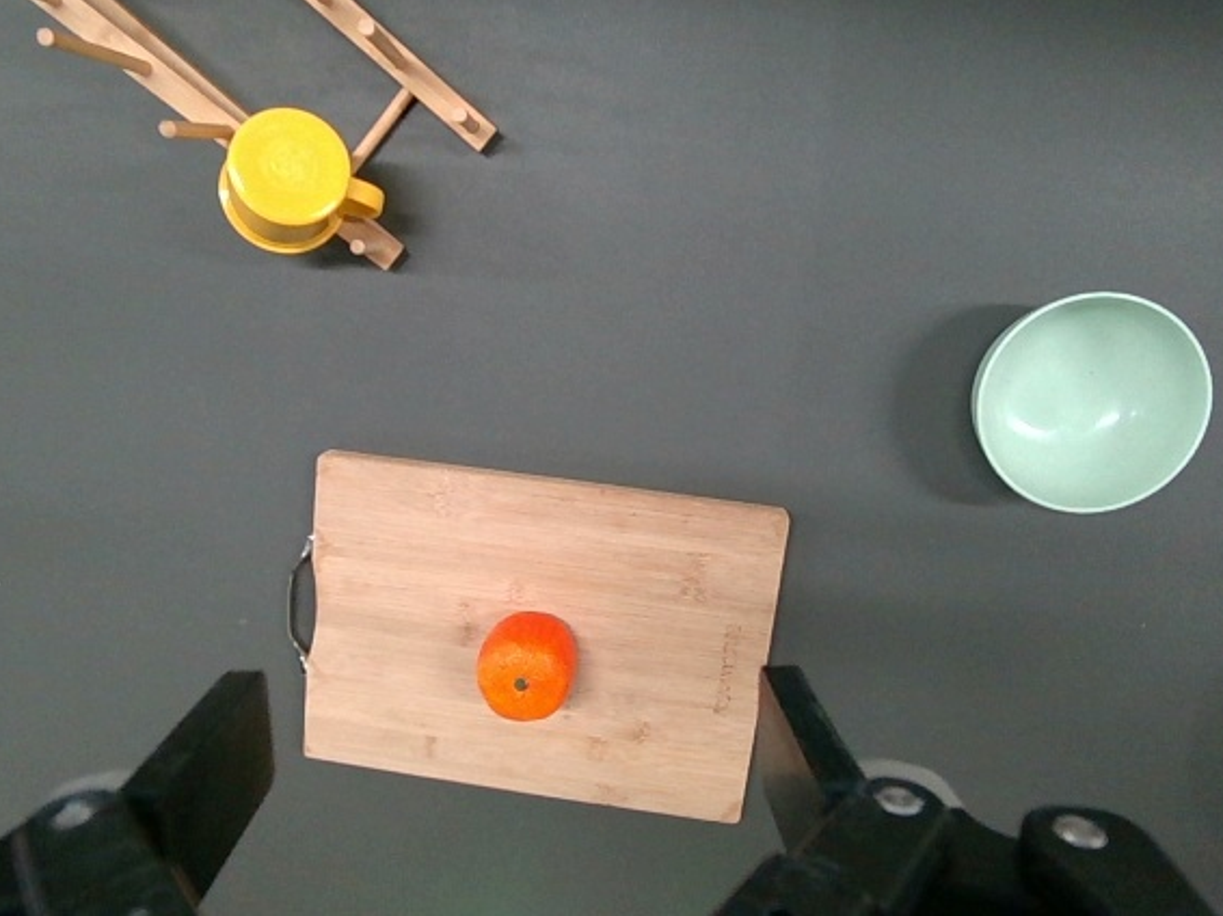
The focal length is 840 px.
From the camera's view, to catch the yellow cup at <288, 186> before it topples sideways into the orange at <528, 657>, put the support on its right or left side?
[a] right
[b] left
[a]
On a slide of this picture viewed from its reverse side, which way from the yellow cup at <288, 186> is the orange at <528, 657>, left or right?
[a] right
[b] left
[b]
